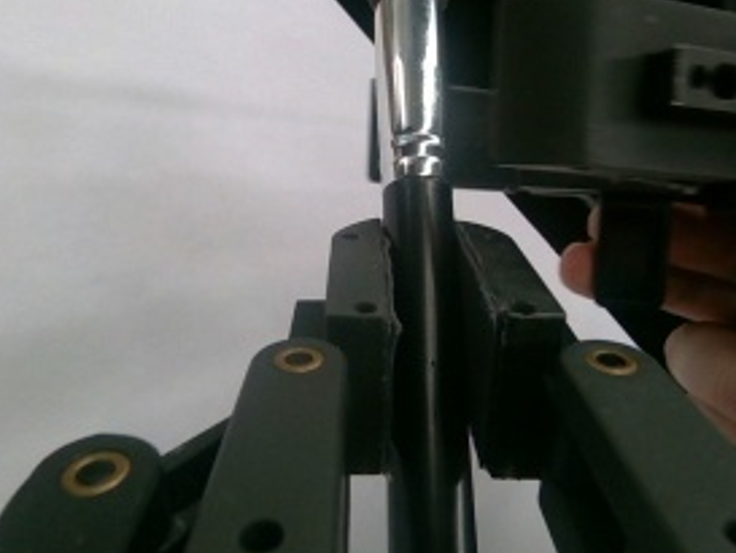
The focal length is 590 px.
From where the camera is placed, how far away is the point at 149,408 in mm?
147

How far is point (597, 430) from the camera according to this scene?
0.060 m

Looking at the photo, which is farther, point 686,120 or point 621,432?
point 686,120

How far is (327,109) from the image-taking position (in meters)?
0.348

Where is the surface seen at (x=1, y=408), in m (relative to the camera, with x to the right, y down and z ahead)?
(-0.078, 0.028, 0.123)

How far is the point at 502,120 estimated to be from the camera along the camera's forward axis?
7.9 cm

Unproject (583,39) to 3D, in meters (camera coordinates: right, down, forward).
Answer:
(0.028, -0.031, 0.076)

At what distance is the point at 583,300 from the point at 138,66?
340 mm

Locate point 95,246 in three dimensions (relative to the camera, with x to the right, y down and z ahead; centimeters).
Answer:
(-7.9, -0.9, 16.8)

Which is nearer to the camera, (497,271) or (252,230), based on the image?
(497,271)

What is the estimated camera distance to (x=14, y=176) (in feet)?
0.537

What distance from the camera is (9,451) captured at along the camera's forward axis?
119 mm

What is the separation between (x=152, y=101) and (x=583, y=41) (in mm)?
198

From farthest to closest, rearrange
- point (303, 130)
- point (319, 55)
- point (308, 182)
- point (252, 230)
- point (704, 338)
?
point (319, 55)
point (303, 130)
point (308, 182)
point (252, 230)
point (704, 338)

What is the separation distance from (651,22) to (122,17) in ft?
0.808

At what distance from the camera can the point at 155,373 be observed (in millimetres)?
155

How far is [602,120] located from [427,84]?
3.1 cm

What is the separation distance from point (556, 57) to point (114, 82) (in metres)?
0.198

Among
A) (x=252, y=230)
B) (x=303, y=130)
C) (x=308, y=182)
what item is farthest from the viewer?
(x=303, y=130)

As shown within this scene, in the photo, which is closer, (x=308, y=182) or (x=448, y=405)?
(x=448, y=405)

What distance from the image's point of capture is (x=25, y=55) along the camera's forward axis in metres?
0.199

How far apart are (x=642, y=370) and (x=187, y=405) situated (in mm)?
120

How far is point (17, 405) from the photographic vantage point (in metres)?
0.126
